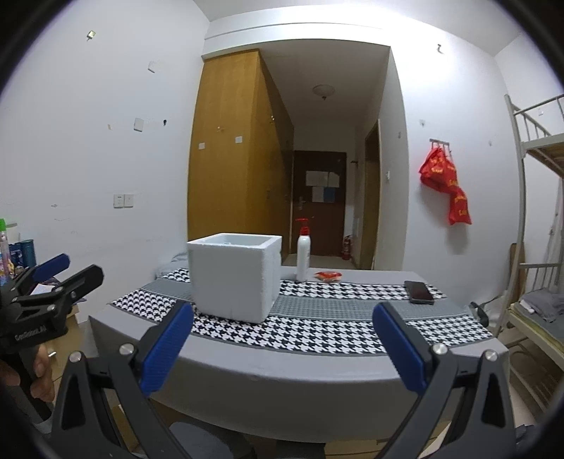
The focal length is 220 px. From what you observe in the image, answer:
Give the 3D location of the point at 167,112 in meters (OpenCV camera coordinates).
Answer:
(-0.920, -1.027, 1.335)

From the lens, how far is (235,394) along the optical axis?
276 mm

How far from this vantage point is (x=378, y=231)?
7.410ft

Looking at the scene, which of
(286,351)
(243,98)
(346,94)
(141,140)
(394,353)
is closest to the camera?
(394,353)

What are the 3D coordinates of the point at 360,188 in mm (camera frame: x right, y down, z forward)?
(1269, -849, 3304)

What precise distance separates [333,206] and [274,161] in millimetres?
1901

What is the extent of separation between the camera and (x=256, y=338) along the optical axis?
373 mm

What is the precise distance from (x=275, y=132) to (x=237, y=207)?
1336 mm

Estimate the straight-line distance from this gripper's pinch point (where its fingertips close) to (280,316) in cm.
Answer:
36.1

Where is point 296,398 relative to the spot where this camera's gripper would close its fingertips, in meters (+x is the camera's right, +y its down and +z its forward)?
(0.021, 0.203, 0.133)

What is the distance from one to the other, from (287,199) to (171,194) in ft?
7.864

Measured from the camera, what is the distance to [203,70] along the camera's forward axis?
5.233 ft

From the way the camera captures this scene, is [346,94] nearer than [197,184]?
No

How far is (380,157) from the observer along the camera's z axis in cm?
211.5

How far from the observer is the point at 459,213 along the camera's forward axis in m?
1.244

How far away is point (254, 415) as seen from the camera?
10.60 inches

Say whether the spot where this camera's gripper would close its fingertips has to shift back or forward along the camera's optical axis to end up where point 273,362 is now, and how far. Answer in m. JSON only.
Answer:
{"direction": "forward", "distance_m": 0.177}

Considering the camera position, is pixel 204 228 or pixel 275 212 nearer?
pixel 204 228

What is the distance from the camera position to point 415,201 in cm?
139.0

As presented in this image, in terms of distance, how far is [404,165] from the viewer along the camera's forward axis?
4.735 feet

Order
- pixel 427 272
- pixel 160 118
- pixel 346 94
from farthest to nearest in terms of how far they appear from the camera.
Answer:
pixel 346 94 → pixel 427 272 → pixel 160 118

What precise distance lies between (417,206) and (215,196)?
1650 millimetres

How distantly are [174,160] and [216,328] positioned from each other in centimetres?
163.0

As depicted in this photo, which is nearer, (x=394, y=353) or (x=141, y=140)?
(x=394, y=353)

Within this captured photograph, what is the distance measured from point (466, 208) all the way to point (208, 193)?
2169 millimetres

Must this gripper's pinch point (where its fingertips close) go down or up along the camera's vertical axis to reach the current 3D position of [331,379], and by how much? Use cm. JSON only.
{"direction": "down", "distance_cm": 16.8}

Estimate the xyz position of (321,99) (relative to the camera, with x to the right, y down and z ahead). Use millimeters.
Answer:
(575, -2085, 2665)
